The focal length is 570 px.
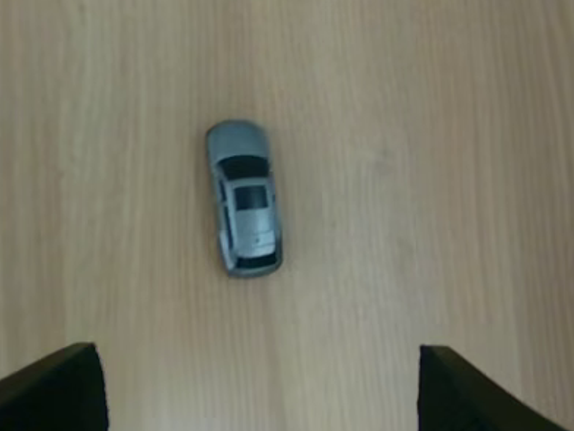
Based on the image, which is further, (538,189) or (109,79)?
(538,189)

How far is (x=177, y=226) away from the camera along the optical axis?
249 millimetres

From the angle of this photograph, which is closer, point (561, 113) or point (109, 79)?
point (109, 79)

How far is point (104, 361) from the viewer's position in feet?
0.777

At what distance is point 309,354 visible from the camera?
0.255 m

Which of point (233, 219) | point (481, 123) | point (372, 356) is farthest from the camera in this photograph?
point (481, 123)

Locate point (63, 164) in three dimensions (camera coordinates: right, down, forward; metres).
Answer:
(-0.092, -0.021, 0.242)

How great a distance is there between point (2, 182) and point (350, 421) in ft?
0.590

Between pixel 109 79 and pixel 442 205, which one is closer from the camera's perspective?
pixel 109 79

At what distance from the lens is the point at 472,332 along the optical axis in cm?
27.3

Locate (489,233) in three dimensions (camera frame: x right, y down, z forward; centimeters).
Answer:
(10.3, 0.9, 28.1)

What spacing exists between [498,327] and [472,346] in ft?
0.057

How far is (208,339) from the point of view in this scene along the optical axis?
0.246 metres

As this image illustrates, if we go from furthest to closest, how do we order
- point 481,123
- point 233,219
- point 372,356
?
point 481,123 → point 372,356 → point 233,219

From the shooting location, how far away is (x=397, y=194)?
27.2 centimetres

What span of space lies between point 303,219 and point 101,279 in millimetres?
90

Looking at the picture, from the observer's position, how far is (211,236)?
0.252 meters

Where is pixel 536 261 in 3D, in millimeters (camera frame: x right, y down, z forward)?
(129, 24, 285)

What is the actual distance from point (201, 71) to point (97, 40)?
46 millimetres

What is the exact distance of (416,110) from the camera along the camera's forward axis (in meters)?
0.279

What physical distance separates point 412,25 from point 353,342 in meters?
0.160

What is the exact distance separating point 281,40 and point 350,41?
1.35 inches

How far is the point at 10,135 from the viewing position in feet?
0.783
